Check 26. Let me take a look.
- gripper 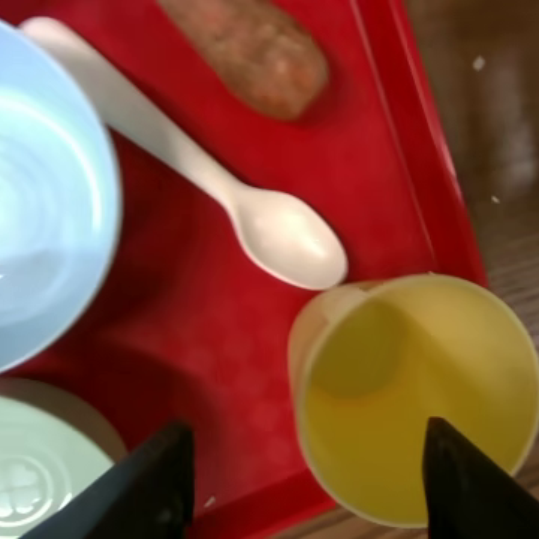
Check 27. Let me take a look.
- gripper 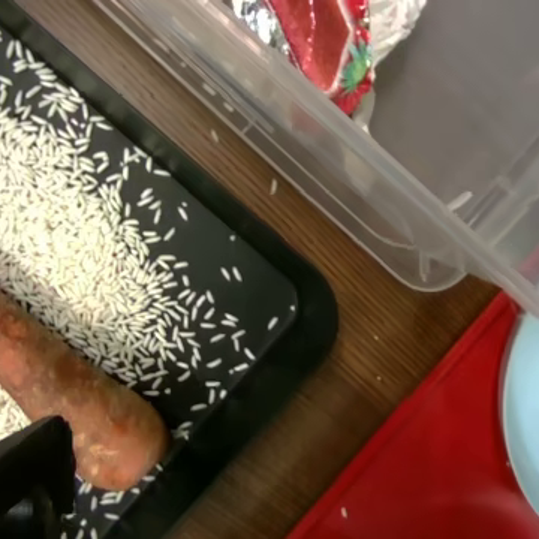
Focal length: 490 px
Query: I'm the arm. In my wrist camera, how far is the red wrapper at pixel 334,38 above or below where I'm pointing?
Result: 7.1 centimeters up
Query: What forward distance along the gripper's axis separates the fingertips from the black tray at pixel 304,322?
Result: Approximately 12.1 centimeters
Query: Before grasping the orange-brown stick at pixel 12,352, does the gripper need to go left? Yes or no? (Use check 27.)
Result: Yes
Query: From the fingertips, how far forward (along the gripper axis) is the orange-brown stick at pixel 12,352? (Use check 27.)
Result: Approximately 8.0 centimeters
